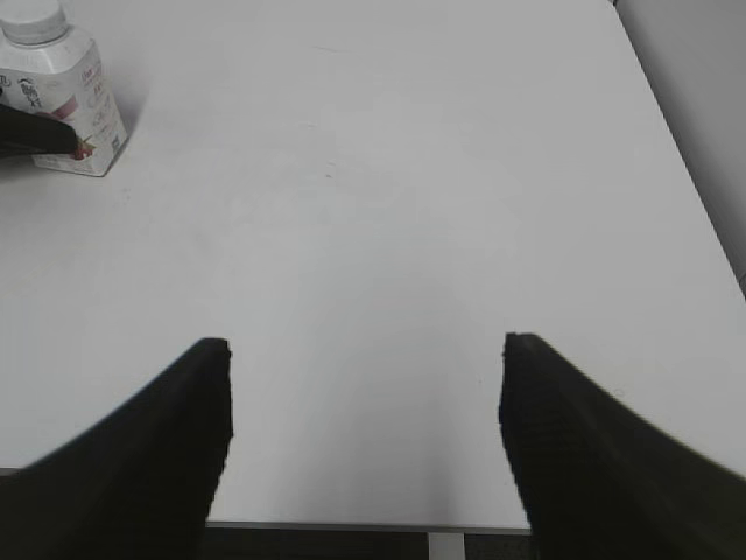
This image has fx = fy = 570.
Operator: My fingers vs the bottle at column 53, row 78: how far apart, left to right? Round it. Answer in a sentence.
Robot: The lateral move that lines the hand up with the bottle at column 53, row 78 is 21 cm left.
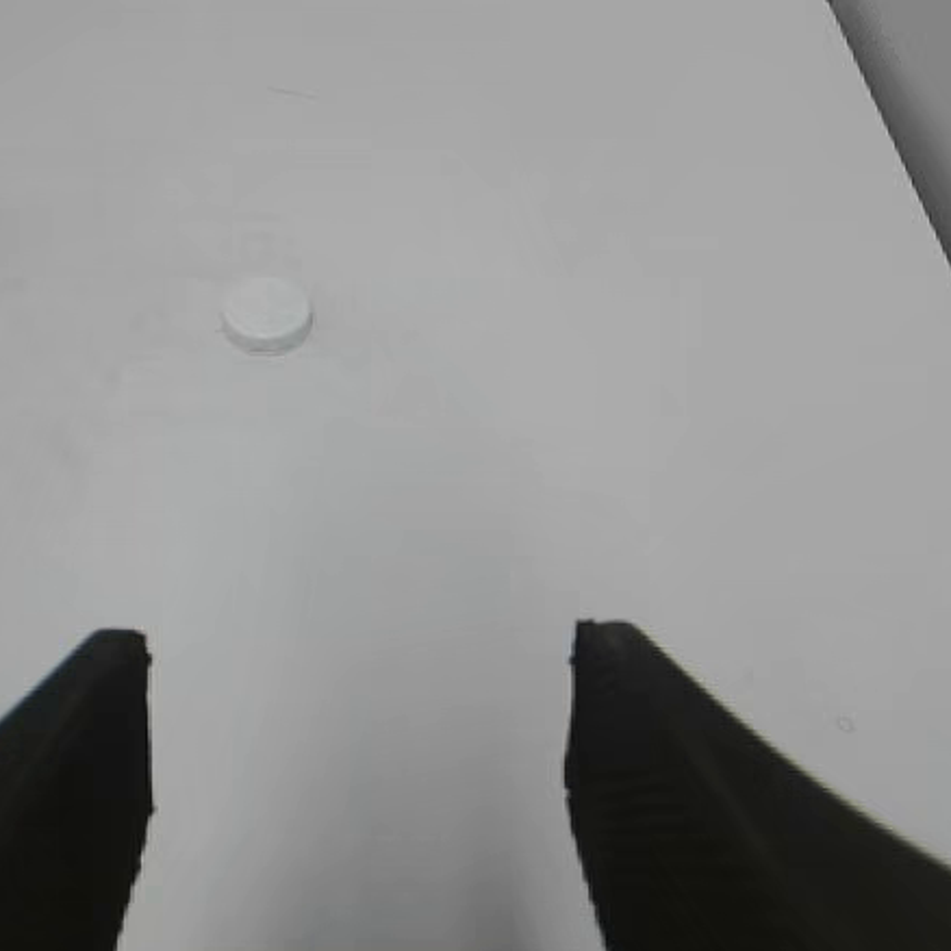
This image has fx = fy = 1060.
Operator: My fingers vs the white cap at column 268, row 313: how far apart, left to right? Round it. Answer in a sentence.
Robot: The lateral move that lines the hand up with the white cap at column 268, row 313 is 4 cm left.
